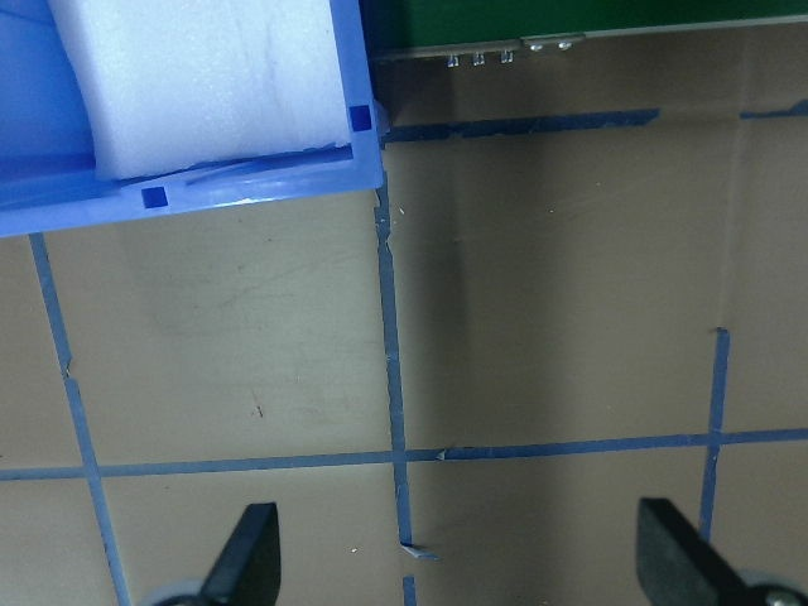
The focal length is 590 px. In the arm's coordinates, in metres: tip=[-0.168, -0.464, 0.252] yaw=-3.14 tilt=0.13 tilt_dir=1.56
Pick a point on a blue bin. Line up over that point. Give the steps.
Blue bin: at (46, 145)
Spot straight below the gripper: (427, 296)
Offset right in the picture ≈ -0.213 m
Offset up in the picture ≈ 0.106 m
Picture right, in the arm's axes = (cos(yaw), sin(yaw)) = (cos(-3.14), sin(-3.14)) = (-1.000, -0.002)
Picture up, in the arm's axes = (-sin(yaw), cos(yaw)) = (0.002, -1.000)
Move = offset right × picture right + offset up × picture up = -0.213 × (-1.000, -0.002) + 0.106 × (0.002, -1.000) = (0.213, -0.106) m
New position = tip + move = (-0.168, -0.464) + (0.213, -0.106) = (0.045, -0.570) m
Length of the move = √(0.213² + (-0.106)²) = 0.238 m
Lined up to begin with (within 0.02 m)? 0.238 ≥ 0.02, so no
